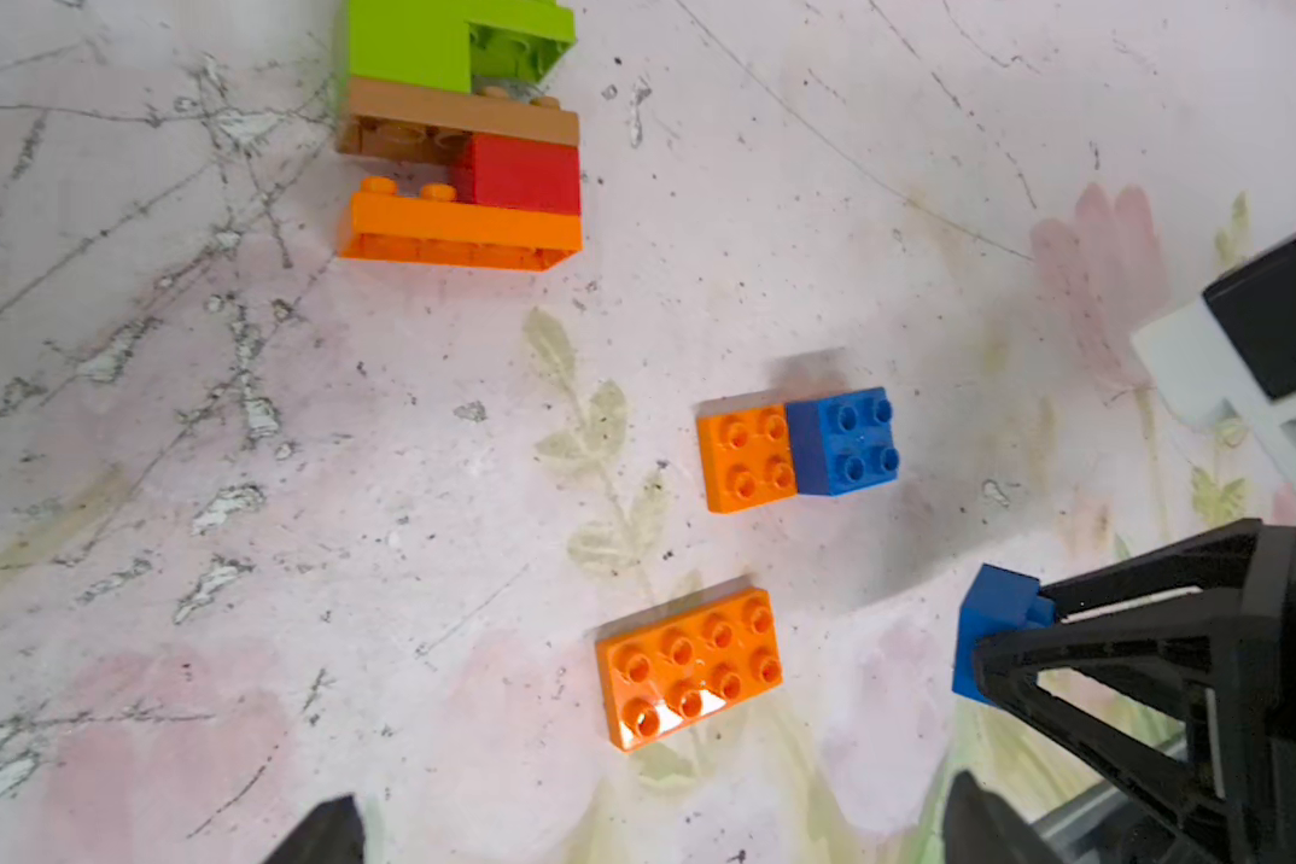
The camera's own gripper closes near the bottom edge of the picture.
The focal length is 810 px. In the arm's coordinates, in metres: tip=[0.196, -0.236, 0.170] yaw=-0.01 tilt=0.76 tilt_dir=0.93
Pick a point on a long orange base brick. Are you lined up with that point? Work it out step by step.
Long orange base brick: at (456, 232)
Going straight down, the gripper lands at: (387, 642)
Gap right in the image: about 0.007 m
Gap up in the image: about 0.104 m
Image right, in the arm's axes = (cos(yaw), sin(yaw)) = (cos(-0.01), sin(-0.01)) = (1.000, -0.010)
Image up, in the arm's axes = (-sin(yaw), cos(yaw)) = (0.010, 1.000)
Move = gap right * image right + gap up * image up = 0.007 * (1.000, -0.010) + 0.104 * (0.010, 1.000) = (0.008, 0.104) m
New position = tip + move = (0.196, -0.236) + (0.008, 0.104) = (0.204, -0.132) m
Length of the move = sqrt(0.008^2 + 0.104^2) = 0.104 m
Lined up (within 0.02 m)? 0.104 >= 0.02, so no
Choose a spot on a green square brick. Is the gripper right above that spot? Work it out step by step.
Green square brick: at (401, 28)
Going straight down, the gripper lands at: (387, 642)
Gap right in the image: about -0.010 m
Gap up in the image: about 0.153 m
Image right, in the arm's axes = (cos(yaw), sin(yaw)) = (cos(-0.01), sin(-0.01)) = (1.000, -0.010)
Image up, in the arm's axes = (-sin(yaw), cos(yaw)) = (0.010, 1.000)
Move = gap right * image right + gap up * image up = -0.010 * (1.000, -0.010) + 0.153 * (0.010, 1.000) = (-0.008, 0.153) m
New position = tip + move = (0.196, -0.236) + (-0.008, 0.153) = (0.188, -0.083) m
Length of the move = sqrt((-0.008)^2 + 0.153^2) = 0.153 m
Lined up (within 0.02 m)? 0.153 >= 0.02, so no
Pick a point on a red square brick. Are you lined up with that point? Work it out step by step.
Red square brick: at (517, 171)
Going straight down, the gripper lands at: (387, 642)
Gap right in the image: about 0.023 m
Gap up in the image: about 0.122 m
Image right, in the arm's axes = (cos(yaw), sin(yaw)) = (cos(-0.01), sin(-0.01)) = (1.000, -0.010)
Image up, in the arm's axes = (-sin(yaw), cos(yaw)) = (0.010, 1.000)
Move = gap right * image right + gap up * image up = 0.023 * (1.000, -0.010) + 0.122 * (0.010, 1.000) = (0.024, 0.122) m
New position = tip + move = (0.196, -0.236) + (0.024, 0.122) = (0.220, -0.114) m
Length of the move = sqrt(0.024^2 + 0.122^2) = 0.124 m
Lined up (within 0.02 m)? 0.124 >= 0.02, so no
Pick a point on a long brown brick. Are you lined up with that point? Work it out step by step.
Long brown brick: at (456, 116)
Going straight down, the gripper lands at: (387, 642)
Gap right in the image: about 0.006 m
Gap up in the image: about 0.134 m
Image right, in the arm's axes = (cos(yaw), sin(yaw)) = (cos(-0.01), sin(-0.01)) = (1.000, -0.010)
Image up, in the arm's axes = (-sin(yaw), cos(yaw)) = (0.010, 1.000)
Move = gap right * image right + gap up * image up = 0.006 * (1.000, -0.010) + 0.134 * (0.010, 1.000) = (0.007, 0.134) m
New position = tip + move = (0.196, -0.236) + (0.007, 0.134) = (0.203, -0.102) m
Length of the move = sqrt(0.007^2 + 0.134^2) = 0.134 m
Lined up (within 0.02 m)? 0.134 >= 0.02, so no
